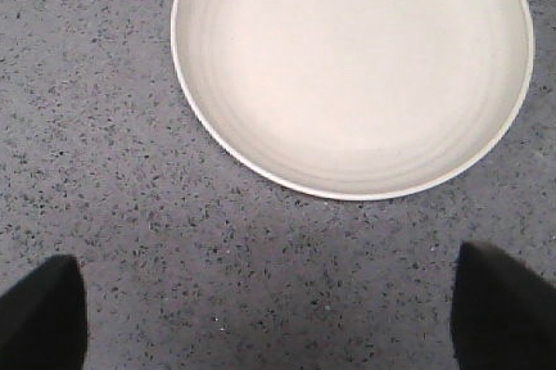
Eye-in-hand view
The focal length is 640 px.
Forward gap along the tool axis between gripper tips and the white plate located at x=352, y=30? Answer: Looks like 10.3 in.
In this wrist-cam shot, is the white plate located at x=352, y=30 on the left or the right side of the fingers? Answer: My answer: right.
